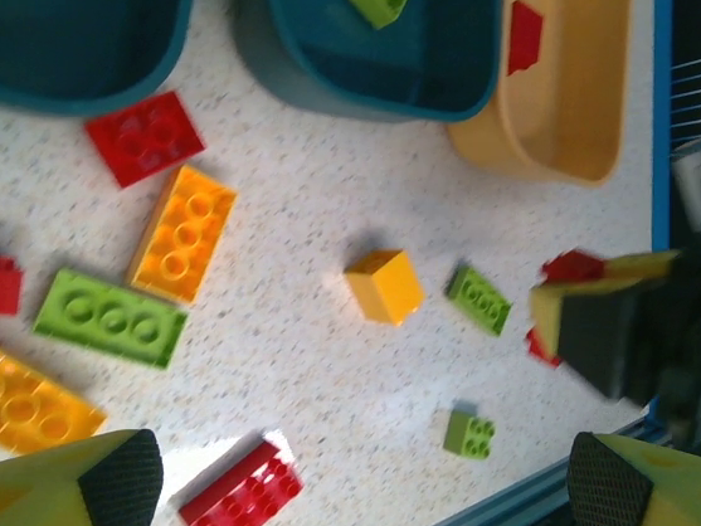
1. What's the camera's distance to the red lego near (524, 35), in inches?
Along the camera's viewing axis, the red lego near (524, 35) is 14.9 inches out.
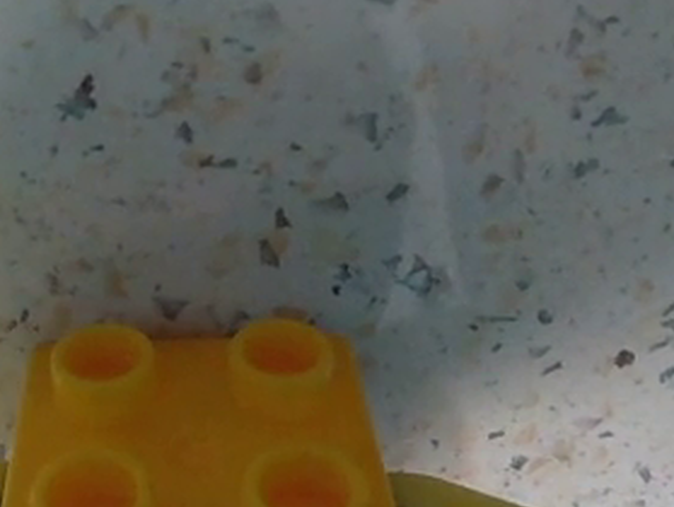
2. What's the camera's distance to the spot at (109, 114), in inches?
Along the camera's viewing axis, the spot at (109, 114) is 3.1 inches out.
